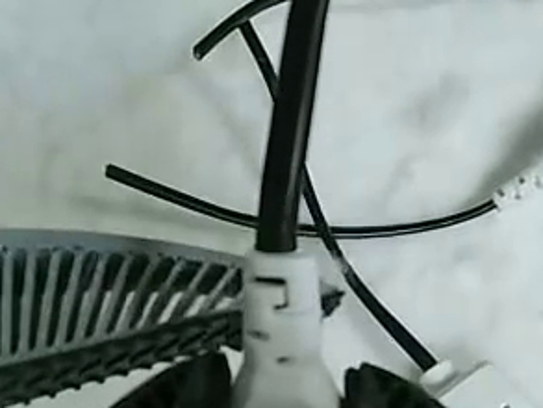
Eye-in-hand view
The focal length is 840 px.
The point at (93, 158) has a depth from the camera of thirty centimetres.
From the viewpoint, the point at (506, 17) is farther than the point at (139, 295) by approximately eighteen centimetres.
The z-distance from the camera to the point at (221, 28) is thirty-one centimetres.
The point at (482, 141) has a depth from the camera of thirty centimetres.
